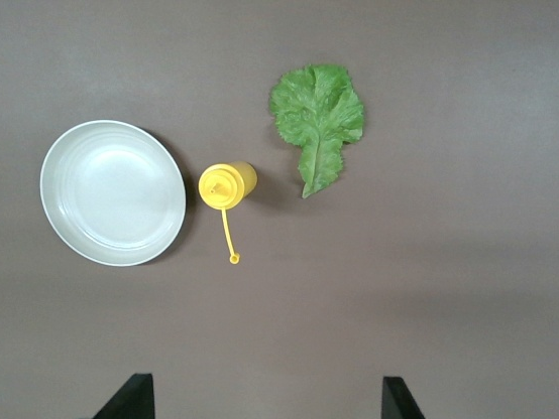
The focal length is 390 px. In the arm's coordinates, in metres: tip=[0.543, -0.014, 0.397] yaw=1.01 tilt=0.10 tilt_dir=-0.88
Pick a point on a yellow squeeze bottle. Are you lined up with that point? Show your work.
Yellow squeeze bottle: at (226, 183)
Where the gripper would land: (295, 227)
Offset right in the image ≈ -0.064 m
Offset up in the image ≈ 0.071 m
Image right, in the arm's axes = (cos(yaw), sin(yaw)) = (cos(1.01), sin(1.01)) = (0.532, 0.847)
Image up, in the arm's axes = (-sin(yaw), cos(yaw)) = (-0.847, 0.532)
Move = offset right × image right + offset up × image up = -0.064 × (0.532, 0.847) + 0.071 × (-0.847, 0.532) = (-0.094, -0.016) m
Goal = tip + move = (0.543, -0.014) + (-0.094, -0.016) = (0.449, -0.030) m
Distance to move = √((-0.094)² + (-0.016)²) = 0.095 m
Lined up (within 0.02 m)? 0.095 ≥ 0.02, so no
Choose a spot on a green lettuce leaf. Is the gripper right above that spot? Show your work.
Green lettuce leaf: at (316, 106)
Where the gripper would land: (295, 227)
Offset right in the image ≈ 0.029 m
Offset up in the image ≈ 0.160 m
Image right, in the arm's axes = (cos(yaw), sin(yaw)) = (cos(1.01), sin(1.01)) = (0.532, 0.847)
Image up, in the arm's axes = (-sin(yaw), cos(yaw)) = (-0.847, 0.532)
Move = offset right × image right + offset up × image up = 0.029 × (0.532, 0.847) + 0.160 × (-0.847, 0.532) = (-0.120, 0.110) m
Goal = tip + move = (0.543, -0.014) + (-0.120, 0.110) = (0.423, 0.096) m
Distance to move = √((-0.120)² + 0.110²) = 0.163 m
Lined up (within 0.02 m)? 0.163 ≥ 0.02, so no
